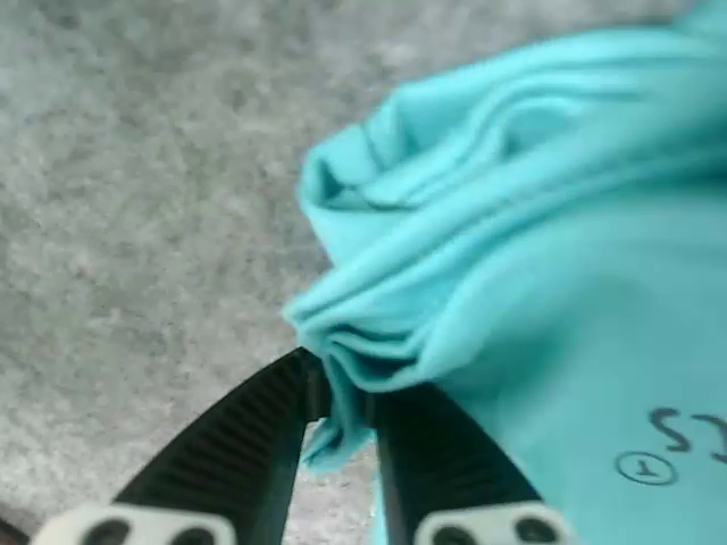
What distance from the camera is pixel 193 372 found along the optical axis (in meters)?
0.148

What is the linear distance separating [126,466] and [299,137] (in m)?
0.142

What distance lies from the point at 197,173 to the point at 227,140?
1.1 cm

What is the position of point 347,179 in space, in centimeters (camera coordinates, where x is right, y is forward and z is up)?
(-0.2, 10.2, 1.8)

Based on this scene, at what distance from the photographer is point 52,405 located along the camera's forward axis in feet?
0.536

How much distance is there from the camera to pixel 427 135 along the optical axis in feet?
0.312

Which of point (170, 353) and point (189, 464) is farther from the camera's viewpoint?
point (170, 353)

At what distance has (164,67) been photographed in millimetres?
94

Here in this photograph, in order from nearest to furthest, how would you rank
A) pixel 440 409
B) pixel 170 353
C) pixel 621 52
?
1. pixel 621 52
2. pixel 440 409
3. pixel 170 353

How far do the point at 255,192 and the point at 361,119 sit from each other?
2.9 centimetres

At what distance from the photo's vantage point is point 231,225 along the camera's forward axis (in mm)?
116

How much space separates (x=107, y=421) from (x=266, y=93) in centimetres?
12.4

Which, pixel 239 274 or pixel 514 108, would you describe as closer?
pixel 514 108

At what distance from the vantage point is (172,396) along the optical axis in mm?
156

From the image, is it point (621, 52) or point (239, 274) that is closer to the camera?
point (621, 52)

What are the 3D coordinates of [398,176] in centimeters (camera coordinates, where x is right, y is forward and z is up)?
(0.7, 9.8, 1.8)

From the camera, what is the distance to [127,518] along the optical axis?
71mm

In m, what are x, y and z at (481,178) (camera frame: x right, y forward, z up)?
(0.022, 0.094, 0.016)

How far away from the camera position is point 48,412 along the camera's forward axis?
0.166 meters

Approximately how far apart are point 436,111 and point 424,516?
67mm

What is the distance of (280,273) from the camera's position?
0.404 feet

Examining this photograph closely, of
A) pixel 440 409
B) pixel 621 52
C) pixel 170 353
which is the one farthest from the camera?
pixel 170 353
